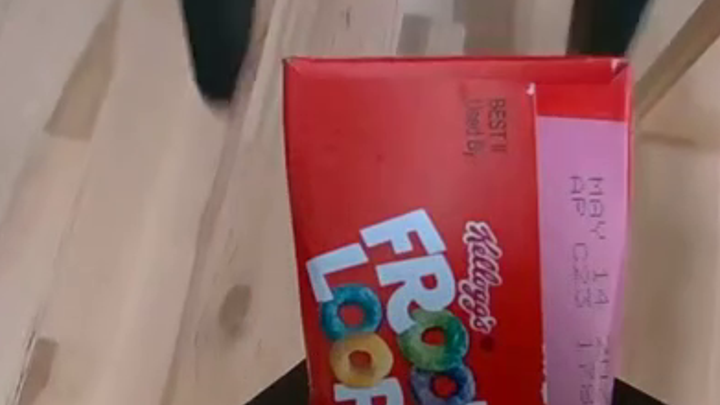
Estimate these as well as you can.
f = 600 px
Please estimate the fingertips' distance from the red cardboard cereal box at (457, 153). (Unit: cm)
about 4.9 cm

